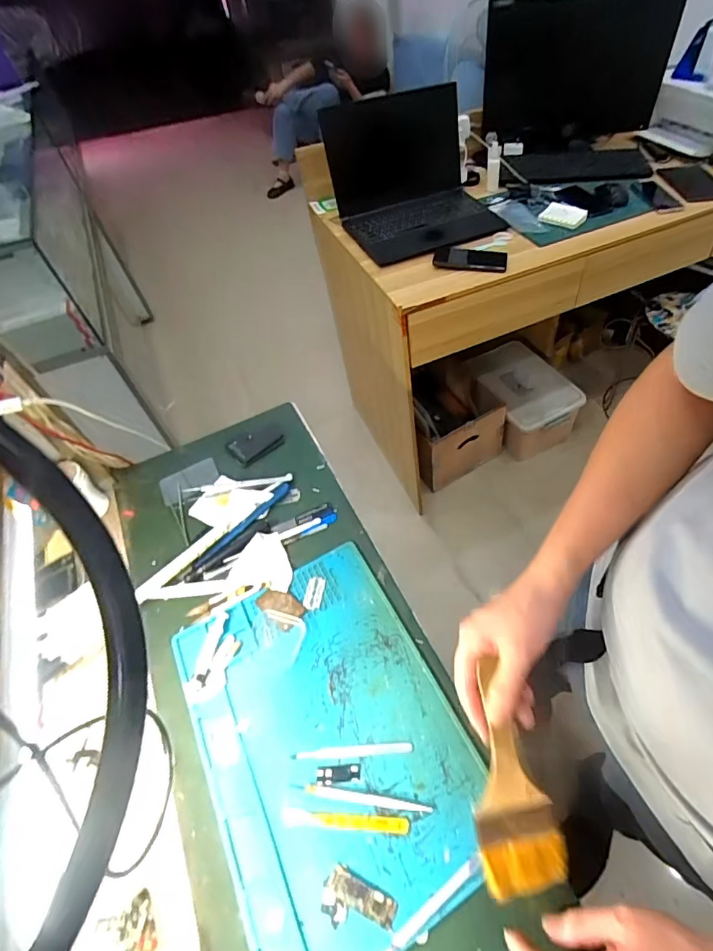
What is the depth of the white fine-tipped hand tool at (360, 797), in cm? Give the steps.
Edge pixels: (302, 787), (433, 811)
True span across the line of sight ≈ 13.2 cm
Span in pixels = √((433 − 302)² + (811 − 787)²) = 133 px
Focal length ≈ 470 px
Depth = focal length × true span / span in pixels = 470 × 13.2 / 133 = 46.6 cm
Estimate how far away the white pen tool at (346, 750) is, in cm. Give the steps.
Edge pixels: (293, 757), (413, 747)
True span across the line of sight ≈ 12.6 cm
Span in pixels = √((413 − 293)² + (757 − 747)²) = 120 px
Depth = focal length × true span / span in pixels = 470 × 12.6 / 120 = 49.4 cm
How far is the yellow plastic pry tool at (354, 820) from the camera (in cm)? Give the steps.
Edge pixels: (283, 817), (410, 826)
True span across the line of sight ≈ 12.4 cm
Span in pixels = √((410 − 283)² + (826 − 817)²) = 127 px
Depth = focal length × true span / span in pixels = 470 × 12.4 / 127 = 45.9 cm
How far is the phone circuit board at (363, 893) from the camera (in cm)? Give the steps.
Edge pixels: (321, 905), (397, 905)
True span across the line of sight ≈ 6.8 cm
Span in pixels = 397 − 321 = 76 px
Depth = focal length × true span / span in pixels = 470 × 6.8 / 76 = 42.1 cm
